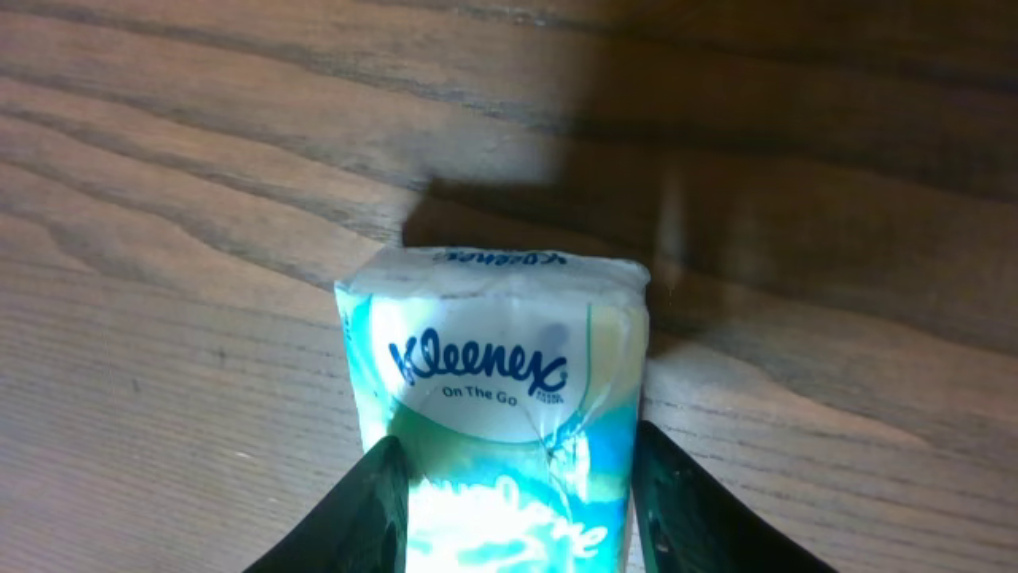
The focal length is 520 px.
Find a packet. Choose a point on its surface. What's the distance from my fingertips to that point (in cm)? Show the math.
Where the fingertips would meet: pixel (503, 473), depth ~ 9.5 cm
Packet: pixel (497, 335), depth ~ 8.2 cm
Ahead = object depth - fingertip depth = 8.2 - 9.5 = -1.3 cm
Right of the fingertips ~ -0.1 cm
Down from the fingertips ~ -2.7 cm
Straight-line distance = sqrt(ahead**2 + right**2 + down**2) = sqrt((-1.3)**2 + (-0.1)**2 + (-2.7)**2) = 3.0 cm
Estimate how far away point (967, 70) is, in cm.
7.7
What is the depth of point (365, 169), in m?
0.11
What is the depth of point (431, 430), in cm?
8.9
